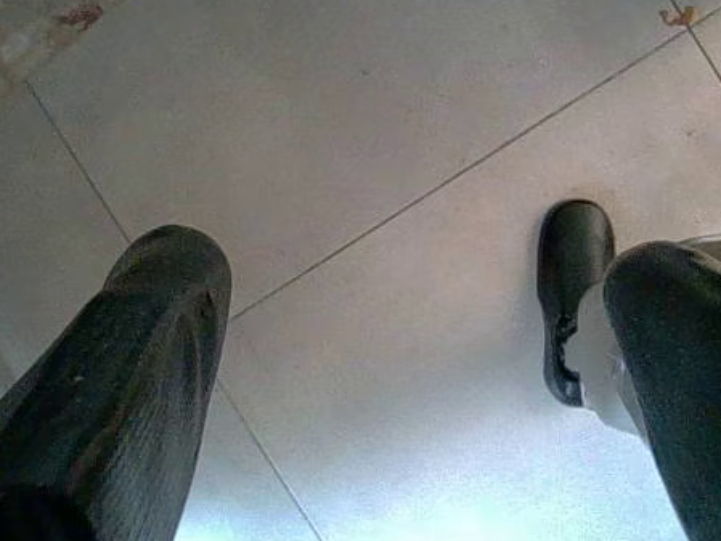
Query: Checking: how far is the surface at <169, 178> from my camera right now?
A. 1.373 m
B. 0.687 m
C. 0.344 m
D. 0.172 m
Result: B.
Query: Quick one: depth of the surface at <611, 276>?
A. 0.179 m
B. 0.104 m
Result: B.
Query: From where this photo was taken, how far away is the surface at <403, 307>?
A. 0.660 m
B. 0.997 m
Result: A.
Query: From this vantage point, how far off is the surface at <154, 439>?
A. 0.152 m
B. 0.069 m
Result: B.
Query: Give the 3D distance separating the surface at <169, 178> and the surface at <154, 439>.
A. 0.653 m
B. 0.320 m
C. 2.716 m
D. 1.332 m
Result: A.
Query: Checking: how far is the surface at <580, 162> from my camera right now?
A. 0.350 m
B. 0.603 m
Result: B.
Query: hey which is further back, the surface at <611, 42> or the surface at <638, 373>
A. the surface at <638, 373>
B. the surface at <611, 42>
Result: B.
